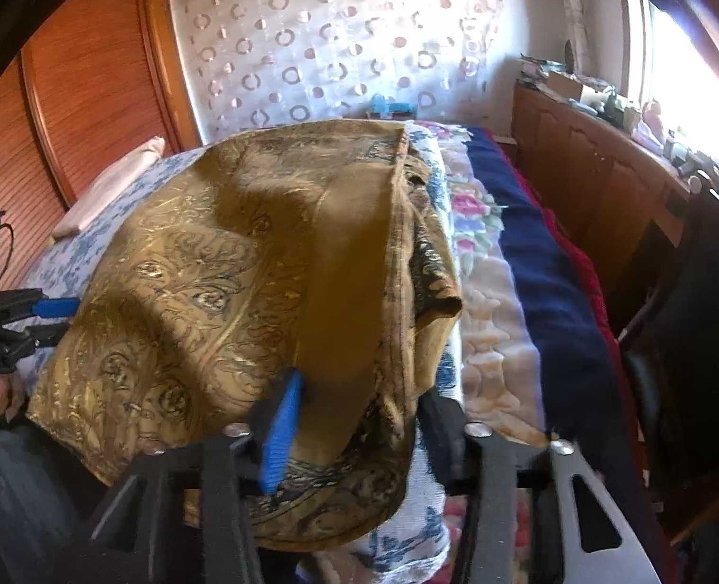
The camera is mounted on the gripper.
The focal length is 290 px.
The picture puts the surface at (261,111) at a depth of 72 inches.
The camera sees the surface at (583,222) at a depth of 41 inches.
Seen from the camera, the surface at (348,458) lies at a depth of 4 inches.
The camera's distance to the surface at (508,294) is greater than its distance to the surface at (146,450) by 16 inches.
